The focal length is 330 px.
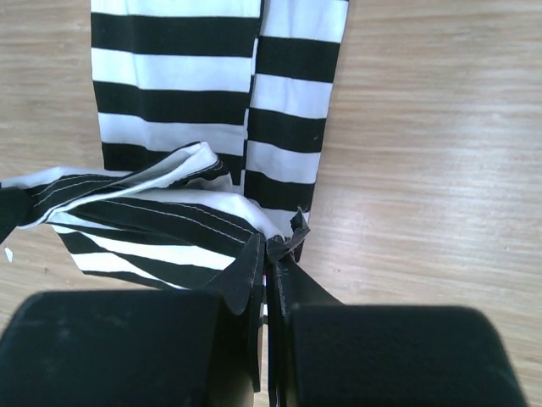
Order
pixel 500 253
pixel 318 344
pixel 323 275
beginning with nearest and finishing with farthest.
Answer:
1. pixel 318 344
2. pixel 500 253
3. pixel 323 275

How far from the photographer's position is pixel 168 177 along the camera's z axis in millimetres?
157

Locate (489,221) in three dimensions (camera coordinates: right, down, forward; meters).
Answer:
(0.123, 0.011, 0.186)

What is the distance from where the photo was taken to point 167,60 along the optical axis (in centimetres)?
19.7

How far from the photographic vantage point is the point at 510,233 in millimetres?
184

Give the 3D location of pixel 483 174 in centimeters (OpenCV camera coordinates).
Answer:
(11.5, -1.6, 17.8)

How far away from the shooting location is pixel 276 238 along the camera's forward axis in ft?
0.445

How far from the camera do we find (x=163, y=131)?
0.213 meters

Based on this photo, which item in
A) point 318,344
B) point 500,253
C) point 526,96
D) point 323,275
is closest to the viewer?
point 318,344

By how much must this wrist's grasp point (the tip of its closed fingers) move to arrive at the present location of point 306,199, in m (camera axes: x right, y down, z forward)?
(0.025, -0.020, 0.059)

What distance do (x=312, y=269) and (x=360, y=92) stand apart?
0.390 ft

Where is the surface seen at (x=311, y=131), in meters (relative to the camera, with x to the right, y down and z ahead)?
(0.022, -0.041, 0.190)

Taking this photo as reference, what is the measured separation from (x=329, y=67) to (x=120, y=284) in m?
0.247

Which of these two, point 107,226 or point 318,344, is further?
point 107,226

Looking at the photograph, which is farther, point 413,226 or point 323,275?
point 323,275

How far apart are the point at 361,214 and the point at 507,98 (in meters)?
0.096

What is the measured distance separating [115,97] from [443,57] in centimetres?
19.6

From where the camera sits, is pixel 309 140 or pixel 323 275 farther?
pixel 323 275

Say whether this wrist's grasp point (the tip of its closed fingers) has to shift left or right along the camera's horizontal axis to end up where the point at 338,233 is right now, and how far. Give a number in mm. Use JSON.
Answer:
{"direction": "right", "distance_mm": 46}

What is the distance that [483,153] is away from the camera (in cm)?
17.5

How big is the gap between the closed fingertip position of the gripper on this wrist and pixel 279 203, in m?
0.066

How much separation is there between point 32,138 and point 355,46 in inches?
10.02

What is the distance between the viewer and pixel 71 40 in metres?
0.223

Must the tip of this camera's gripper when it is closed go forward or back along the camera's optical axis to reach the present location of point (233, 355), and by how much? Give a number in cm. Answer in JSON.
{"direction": "back", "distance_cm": 9.4}

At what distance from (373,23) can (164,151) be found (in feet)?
0.474

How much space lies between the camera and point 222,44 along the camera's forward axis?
186 mm

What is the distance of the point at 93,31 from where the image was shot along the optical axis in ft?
0.679
